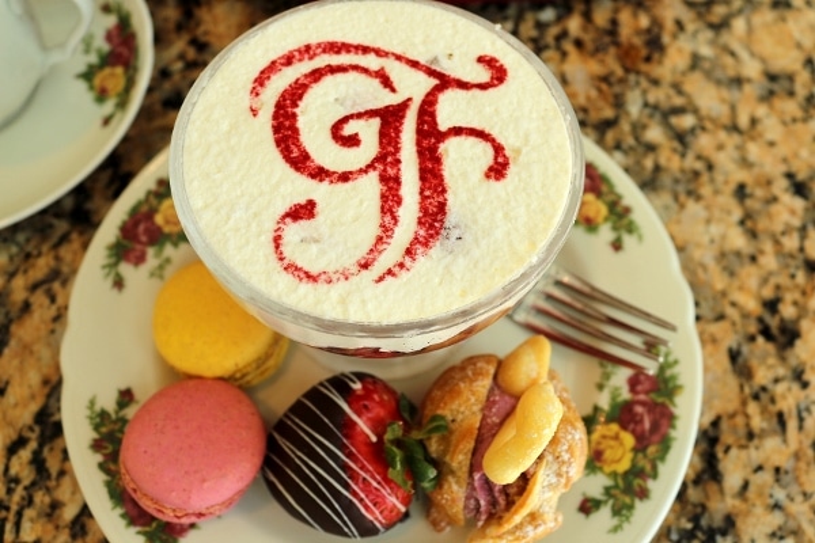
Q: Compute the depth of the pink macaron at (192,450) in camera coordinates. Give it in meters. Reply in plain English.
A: Approximately 0.330 m.
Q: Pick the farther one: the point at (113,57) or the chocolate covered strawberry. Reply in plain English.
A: Looks like the point at (113,57).
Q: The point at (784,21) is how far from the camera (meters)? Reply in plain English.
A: 0.454 m, roughly.
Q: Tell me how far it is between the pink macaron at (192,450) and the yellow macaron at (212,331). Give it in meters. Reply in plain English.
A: approx 0.036 m
